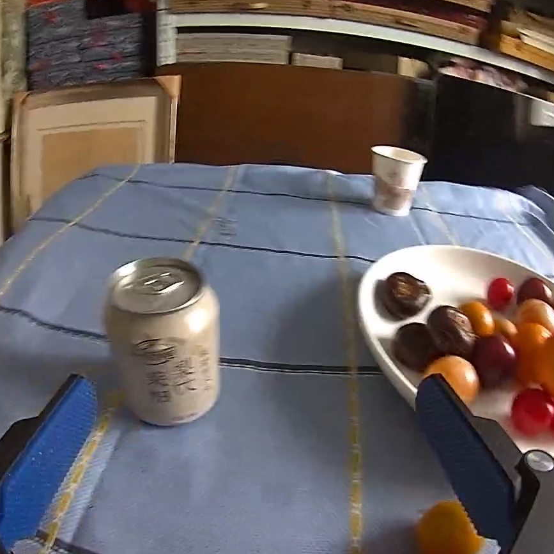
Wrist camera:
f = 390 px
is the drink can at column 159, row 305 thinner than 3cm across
no
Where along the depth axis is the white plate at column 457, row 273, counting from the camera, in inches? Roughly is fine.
14in or so.
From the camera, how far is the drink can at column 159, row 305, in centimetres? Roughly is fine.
Looks like 19cm.
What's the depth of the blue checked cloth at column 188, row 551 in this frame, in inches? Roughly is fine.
It's roughly 6in from the lens.
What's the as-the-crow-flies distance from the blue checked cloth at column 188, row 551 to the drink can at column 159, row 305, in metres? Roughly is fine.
0.13m or so.
